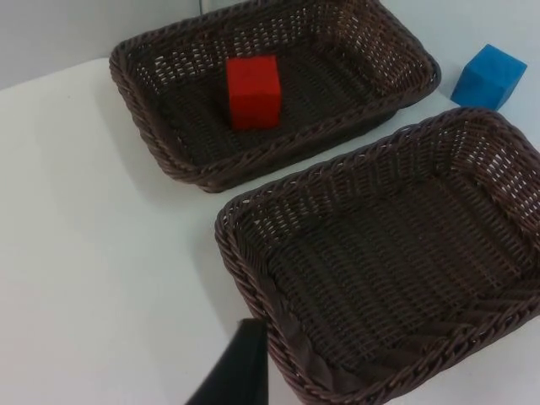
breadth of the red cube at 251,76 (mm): 49
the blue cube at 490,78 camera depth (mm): 537
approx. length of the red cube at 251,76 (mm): 69
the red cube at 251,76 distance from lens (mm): 500
